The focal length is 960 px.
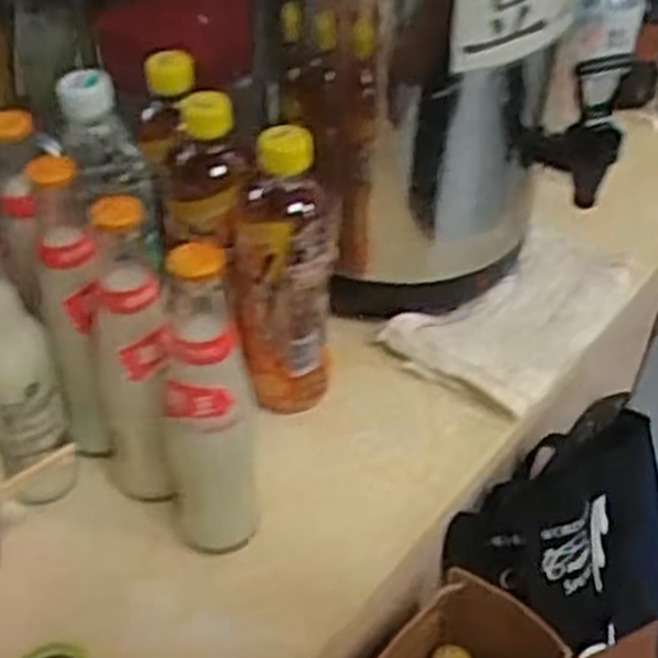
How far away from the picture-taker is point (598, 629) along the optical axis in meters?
1.105

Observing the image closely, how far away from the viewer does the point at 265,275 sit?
63.3cm

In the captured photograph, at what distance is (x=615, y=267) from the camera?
2.726 feet

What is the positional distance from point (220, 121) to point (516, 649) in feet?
2.363

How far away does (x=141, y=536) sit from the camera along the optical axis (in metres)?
0.639

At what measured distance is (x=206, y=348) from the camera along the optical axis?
1.680 ft

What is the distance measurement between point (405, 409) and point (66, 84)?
33.0 centimetres

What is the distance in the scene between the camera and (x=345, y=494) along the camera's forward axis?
67.4cm

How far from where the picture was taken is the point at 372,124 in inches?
28.12

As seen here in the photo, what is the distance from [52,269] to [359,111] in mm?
269

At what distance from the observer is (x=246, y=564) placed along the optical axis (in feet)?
2.049

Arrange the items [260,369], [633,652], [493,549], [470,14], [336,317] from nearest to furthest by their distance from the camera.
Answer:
[633,652] < [470,14] < [260,369] < [336,317] < [493,549]

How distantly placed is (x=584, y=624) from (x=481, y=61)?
2.380 ft

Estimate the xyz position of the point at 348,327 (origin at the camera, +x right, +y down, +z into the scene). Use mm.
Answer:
(15, 0, 794)

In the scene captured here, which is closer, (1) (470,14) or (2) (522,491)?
(1) (470,14)

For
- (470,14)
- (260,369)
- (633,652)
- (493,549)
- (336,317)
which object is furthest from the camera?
(493,549)

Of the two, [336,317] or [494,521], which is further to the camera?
[494,521]

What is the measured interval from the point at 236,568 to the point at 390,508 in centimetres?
11.9

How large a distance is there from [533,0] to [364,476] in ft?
1.099

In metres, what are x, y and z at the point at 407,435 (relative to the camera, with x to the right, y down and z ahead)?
(0.058, 0.080, 0.709)

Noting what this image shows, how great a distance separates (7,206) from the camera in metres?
0.605

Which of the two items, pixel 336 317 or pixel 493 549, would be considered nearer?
pixel 336 317

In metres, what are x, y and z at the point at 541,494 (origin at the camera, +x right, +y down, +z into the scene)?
(0.243, 0.190, 1.097)
